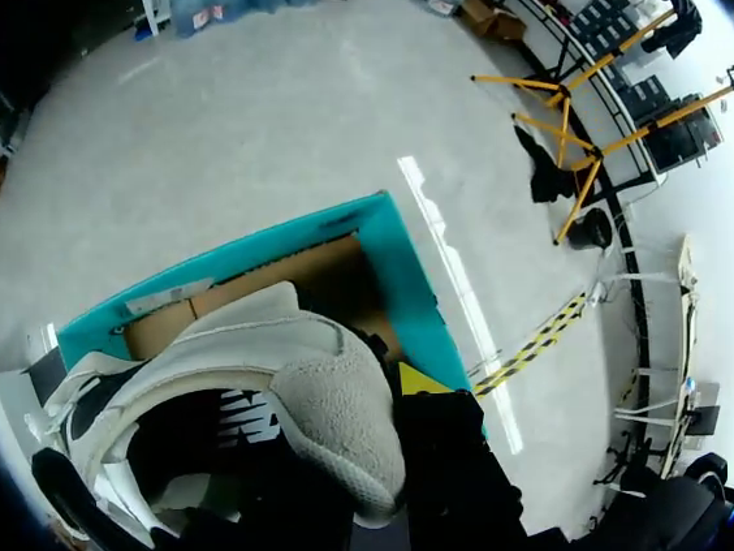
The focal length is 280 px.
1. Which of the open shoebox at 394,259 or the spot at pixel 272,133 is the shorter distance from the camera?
The open shoebox at 394,259
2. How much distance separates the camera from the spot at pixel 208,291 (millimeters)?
331 mm
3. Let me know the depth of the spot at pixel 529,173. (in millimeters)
1483 mm
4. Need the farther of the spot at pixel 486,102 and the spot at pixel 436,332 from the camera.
The spot at pixel 486,102
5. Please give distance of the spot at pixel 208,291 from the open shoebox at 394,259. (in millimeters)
252 mm
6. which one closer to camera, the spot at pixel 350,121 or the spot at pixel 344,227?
The spot at pixel 344,227
